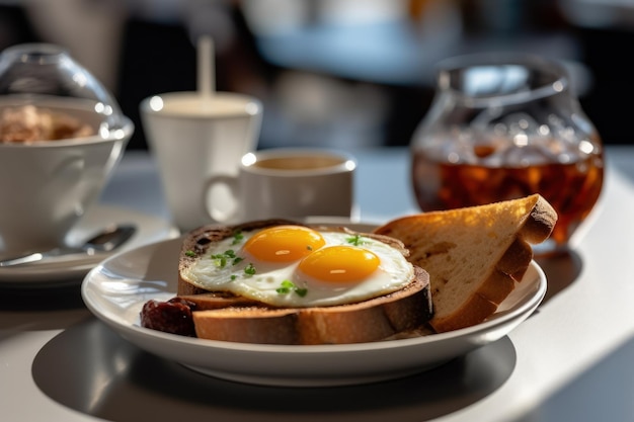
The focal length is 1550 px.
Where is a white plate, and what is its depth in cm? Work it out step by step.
Location: (280, 362)
Endpoints: (85, 302), (510, 330)
Span in pixels = √((510 − 85)² + (330 − 302)²) = 426 px
Physical span ≈ 20.8 cm
Depth = focal length × physical span ÷ span in pixels = 1550 × 20.8 ÷ 426 = 75.7 cm
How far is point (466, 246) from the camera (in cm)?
88.0
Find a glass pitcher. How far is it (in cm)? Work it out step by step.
Location: (508, 141)
Endpoints: (429, 108), (602, 177)
Span in pixels = √((602 − 429)² + (177 − 108)²) = 186 px
Physical span ≈ 12.3 cm
Depth = focal length × physical span ÷ span in pixels = 1550 × 12.3 ÷ 186 = 102.5 cm
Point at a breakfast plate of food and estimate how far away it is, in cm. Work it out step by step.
Location: (329, 292)
Endpoints: (94, 313), (544, 276)
Span in pixels = √((544 − 94)² + (313 − 276)²) = 452 px
Physical span ≈ 23.5 cm
Depth = focal length × physical span ÷ span in pixels = 1550 × 23.5 ÷ 452 = 80.6 cm
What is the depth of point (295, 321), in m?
0.764
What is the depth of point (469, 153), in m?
1.026
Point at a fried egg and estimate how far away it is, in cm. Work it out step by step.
Location: (302, 266)
Endpoints: (190, 266), (413, 270)
Span in pixels = √((413 − 190)² + (270 − 266)²) = 223 px
Physical span ≈ 11.8 cm
Depth = focal length × physical span ÷ span in pixels = 1550 × 11.8 ÷ 223 = 82.0 cm
